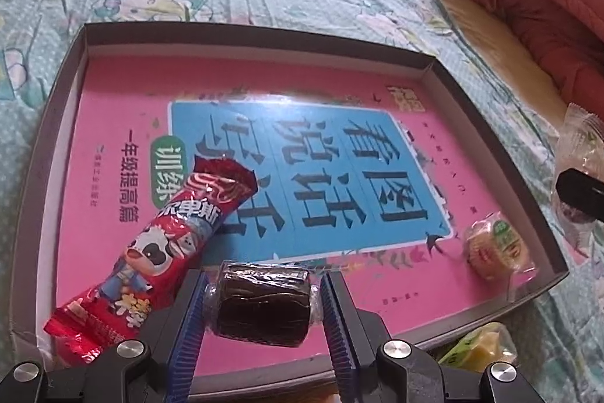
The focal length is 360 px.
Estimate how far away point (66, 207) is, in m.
0.154
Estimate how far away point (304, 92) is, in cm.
25.1
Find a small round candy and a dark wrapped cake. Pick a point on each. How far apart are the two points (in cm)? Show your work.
Small round candy: at (494, 252), depth ≈ 17.7 cm
Dark wrapped cake: at (262, 302), depth ≈ 10.0 cm
Difference in the image plane ≈ 13.3 cm
Depth difference = 17.7 − 10.0 = 7.7 cm
Distance = √(difference in the image plane² + depth difference²) = √(13.3² + 7.7²) = 15.4 cm
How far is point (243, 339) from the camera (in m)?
0.105
